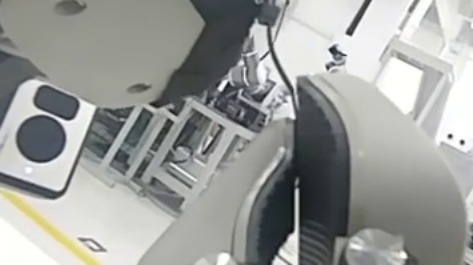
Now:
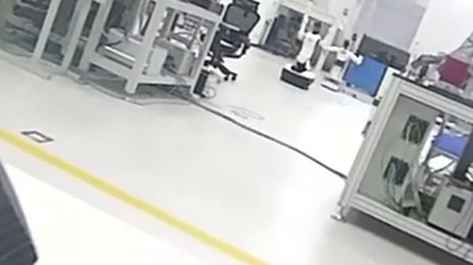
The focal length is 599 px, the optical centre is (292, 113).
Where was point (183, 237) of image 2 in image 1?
out of view
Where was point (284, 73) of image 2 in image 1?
hidden
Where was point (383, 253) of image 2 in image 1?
out of view
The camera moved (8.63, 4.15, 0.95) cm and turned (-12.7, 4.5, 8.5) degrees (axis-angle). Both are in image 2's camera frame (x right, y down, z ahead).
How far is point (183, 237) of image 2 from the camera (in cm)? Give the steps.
In image 1: out of view, so can't triangulate
Depth ~ 243.4 cm
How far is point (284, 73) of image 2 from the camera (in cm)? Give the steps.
In image 1: hidden, so can't triangulate
Depth ~ 653.2 cm
